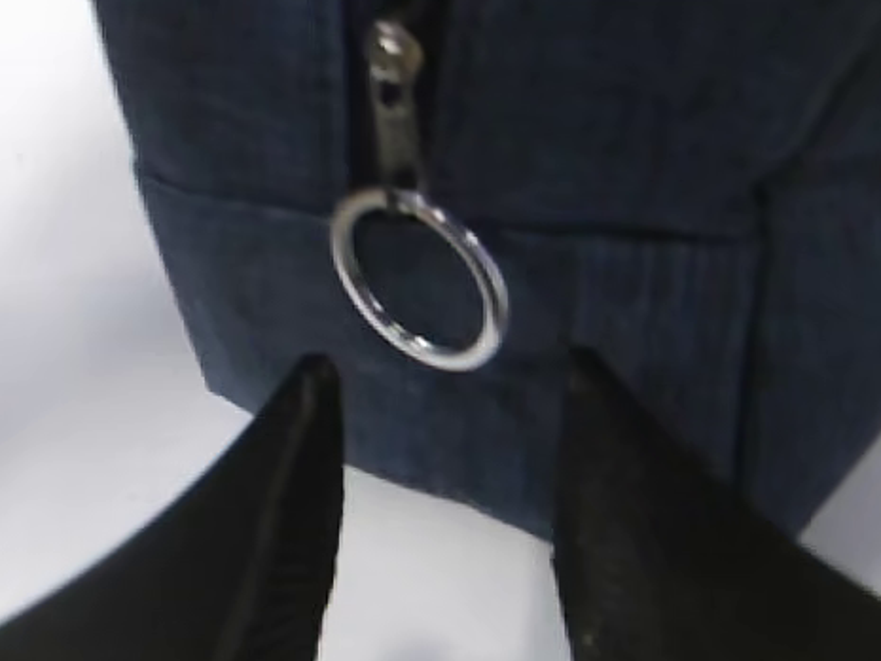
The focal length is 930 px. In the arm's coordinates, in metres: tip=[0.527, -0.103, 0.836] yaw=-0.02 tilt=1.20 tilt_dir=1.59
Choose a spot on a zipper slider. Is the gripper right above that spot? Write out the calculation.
Zipper slider: pixel (393, 105)
Spot straight below the gripper: (473, 632)
Error right in the picture ≈ -0.004 m
Error up in the picture ≈ 0.028 m
Picture right, in the arm's axes = (cos(yaw), sin(yaw)) = (cos(-0.02), sin(-0.02)) = (1.000, -0.020)
Picture up, in the arm's axes = (-sin(yaw), cos(yaw)) = (0.020, 1.000)
Move = error right × picture right + error up × picture up = -0.004 × (1.000, -0.020) + 0.028 × (0.020, 1.000) = (-0.003, 0.028) m
Target = tip + move = (0.527, -0.103) + (-0.003, 0.028) = (0.524, -0.075) m
Length of the move = √((-0.003)² + 0.028²) = 0.028 m
Lined up (within 0.02 m)? 0.028 ≥ 0.02, so no
